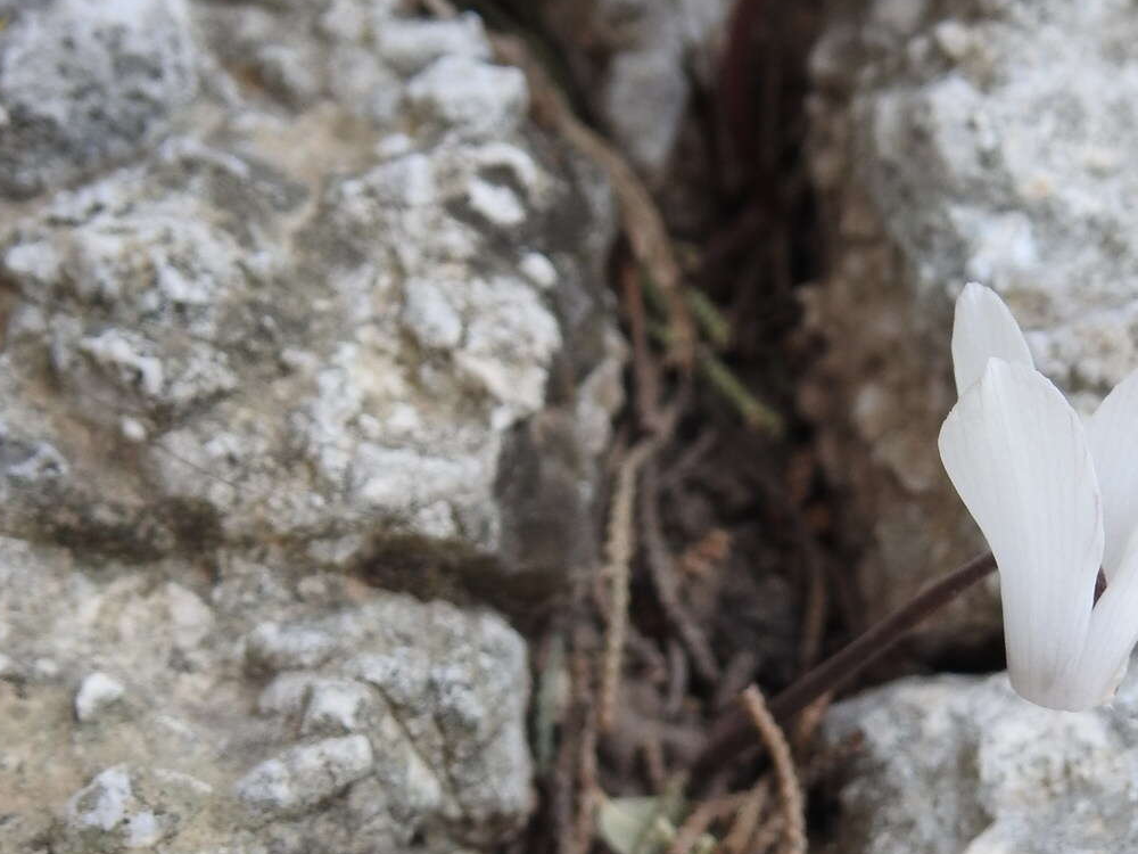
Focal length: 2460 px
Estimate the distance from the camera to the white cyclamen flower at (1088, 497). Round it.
Approximately 0.20 m.

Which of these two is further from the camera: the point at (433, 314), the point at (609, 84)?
The farther one is the point at (609, 84).

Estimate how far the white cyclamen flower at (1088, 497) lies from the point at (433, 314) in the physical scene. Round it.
Just about 0.08 m.

